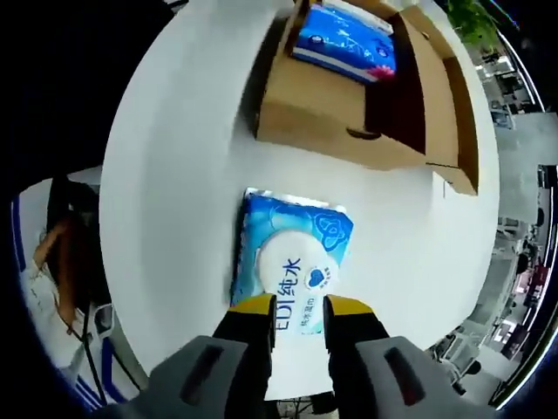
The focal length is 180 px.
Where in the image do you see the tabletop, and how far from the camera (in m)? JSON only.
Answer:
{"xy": [174, 175], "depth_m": 0.176}

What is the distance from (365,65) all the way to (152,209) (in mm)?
315

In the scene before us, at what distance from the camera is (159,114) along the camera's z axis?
0.531 ft

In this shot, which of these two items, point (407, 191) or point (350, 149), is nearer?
point (350, 149)

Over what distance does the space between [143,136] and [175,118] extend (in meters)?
0.050

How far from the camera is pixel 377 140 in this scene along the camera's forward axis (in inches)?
4.81

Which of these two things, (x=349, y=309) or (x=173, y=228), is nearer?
(x=349, y=309)

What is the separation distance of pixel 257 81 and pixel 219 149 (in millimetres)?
99

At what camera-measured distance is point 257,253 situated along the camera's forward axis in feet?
0.508

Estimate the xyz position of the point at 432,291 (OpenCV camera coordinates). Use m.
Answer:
(0.309, 0.168, 0.285)

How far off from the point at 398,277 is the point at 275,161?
0.844ft

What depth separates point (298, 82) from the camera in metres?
0.188

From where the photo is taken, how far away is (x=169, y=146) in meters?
0.171

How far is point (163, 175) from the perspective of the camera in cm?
17.3

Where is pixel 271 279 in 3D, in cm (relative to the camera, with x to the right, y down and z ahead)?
(-1.6, 5.7, 15.2)

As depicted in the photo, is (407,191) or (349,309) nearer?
(349,309)

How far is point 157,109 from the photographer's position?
160mm

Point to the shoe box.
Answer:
(349,122)

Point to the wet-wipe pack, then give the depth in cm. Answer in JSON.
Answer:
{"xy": [293, 262], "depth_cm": 15.4}

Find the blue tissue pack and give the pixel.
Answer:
(344, 39)

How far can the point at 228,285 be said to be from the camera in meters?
0.200
